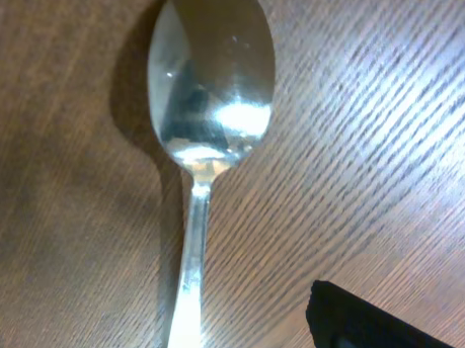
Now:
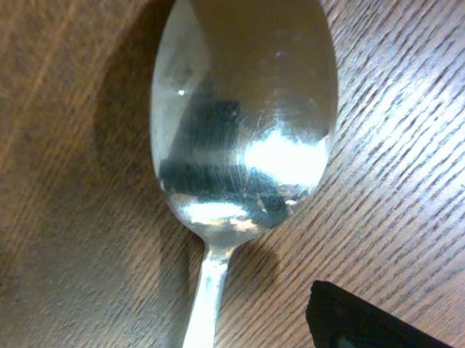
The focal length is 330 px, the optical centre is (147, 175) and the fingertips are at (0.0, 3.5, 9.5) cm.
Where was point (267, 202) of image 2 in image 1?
[234, 144]
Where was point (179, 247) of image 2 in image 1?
[175, 189]
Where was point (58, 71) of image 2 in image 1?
[83, 61]
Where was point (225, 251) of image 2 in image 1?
[207, 179]
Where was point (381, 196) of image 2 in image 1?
[324, 144]
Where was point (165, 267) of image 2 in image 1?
[165, 208]
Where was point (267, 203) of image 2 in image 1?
[234, 144]
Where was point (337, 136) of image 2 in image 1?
[285, 99]
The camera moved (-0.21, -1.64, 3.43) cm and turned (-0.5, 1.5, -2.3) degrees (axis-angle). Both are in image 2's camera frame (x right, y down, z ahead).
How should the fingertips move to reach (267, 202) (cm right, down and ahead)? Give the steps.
Same point in image 1: (234, 144)
Lens distortion: small
Without the rotation = (234, 144) rotated by (0.5, -1.5, 2.3) degrees = (226, 145)
Parallax in y = 145 − 202 = -57 px
Pixels from centre = 145 − 175 = -30 px
Depth = (focal length × move down − pixels from centre × move ahead) / parallax = (330 × (-1.64) − (-30) × 3.43) / (-57) = (-541.2 − (-102.9)) / (-57) = -438.3 / (-57) = 7.7 cm
Right of the camera = (x − centre x) × depth / focal length = (267 − 147) × 7.7 / 330 = 2.8 cm
Down from the camera = (y − centre y) × depth / focal length = (202 − 175) × 7.7 / 330 = 0.6 cm
From the fingertips = (right, down, depth) − fingertips = (2.8, 0.6, 7.7) − (0.0, 3.5, 9.5) = (2.8, -2.9, -1.8) cm
Between the fingers? no
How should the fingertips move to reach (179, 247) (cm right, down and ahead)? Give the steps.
Same point in image 1: (175, 189)
Lens distortion: small
Without the rotation = (175, 189) rotated by (0.5, -1.5, 2.3) degrees = (166, 187)
Parallax in y = 187 − 247 = -60 px
Pixels from centre = 187 − 175 = 12 px
Depth = (focal length × move down − pixels from centre × move ahead) / parallax = (330 × (-1.64) − 12 × 3.43) / (-60) = (-541.2 − 41.16) / (-60) = -582.36 / (-60) = 9.7 cm
Right of the camera = (x − centre x) × depth / focal length = (179 − 147) × 9.7 / 330 = 0.9 cm
Down from the camera = (y − centre y) × depth / focal length = (247 − 175) × 9.7 / 330 = 2.1 cm
From the fingertips = (right, down, depth) − fingertips = (0.9, 2.1, 9.7) − (0.0, 3.5, 9.5) = (0.9, -1.4, 0.2) cm
Between the fingers? maybe
